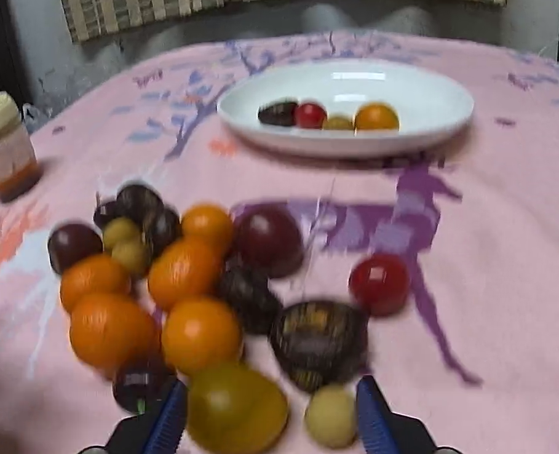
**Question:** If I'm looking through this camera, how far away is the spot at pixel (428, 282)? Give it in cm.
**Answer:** 19.4 centimeters

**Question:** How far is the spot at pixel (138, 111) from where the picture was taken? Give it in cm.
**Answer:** 49.6 centimeters

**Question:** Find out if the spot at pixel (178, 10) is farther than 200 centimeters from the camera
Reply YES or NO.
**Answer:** NO

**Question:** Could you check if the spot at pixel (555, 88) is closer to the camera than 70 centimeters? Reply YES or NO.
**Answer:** YES

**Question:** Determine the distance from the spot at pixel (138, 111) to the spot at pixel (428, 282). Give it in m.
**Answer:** 0.454 meters

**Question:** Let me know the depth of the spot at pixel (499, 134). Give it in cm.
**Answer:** 32.8 centimeters

